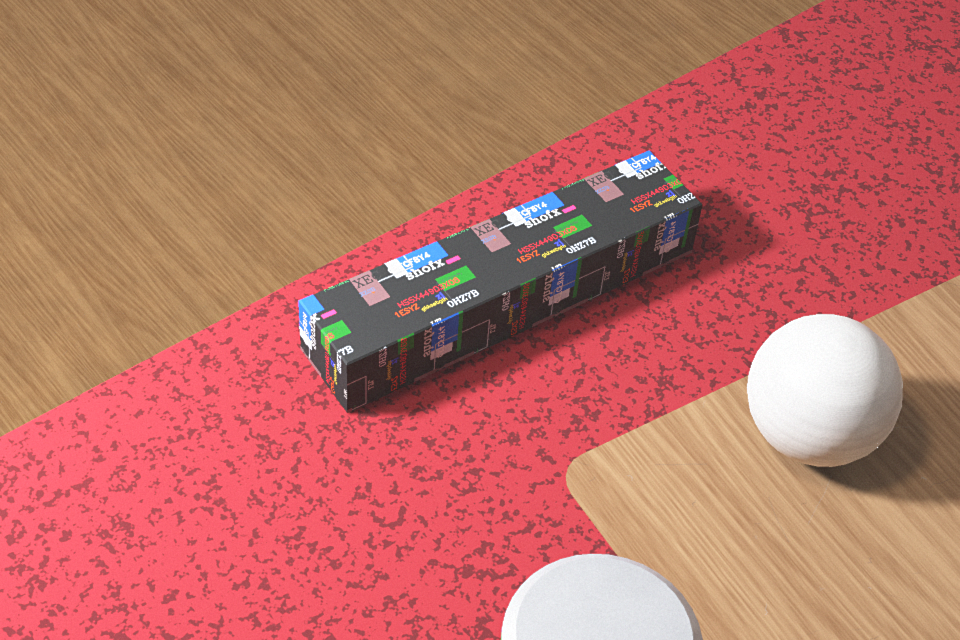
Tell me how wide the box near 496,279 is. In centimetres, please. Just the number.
5.4
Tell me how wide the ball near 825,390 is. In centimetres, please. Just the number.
6.5
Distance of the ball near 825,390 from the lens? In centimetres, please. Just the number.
67.7
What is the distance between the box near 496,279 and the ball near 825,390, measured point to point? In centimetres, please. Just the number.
15.8
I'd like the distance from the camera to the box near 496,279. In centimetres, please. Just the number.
73.9
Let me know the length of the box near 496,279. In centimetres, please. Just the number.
20.0
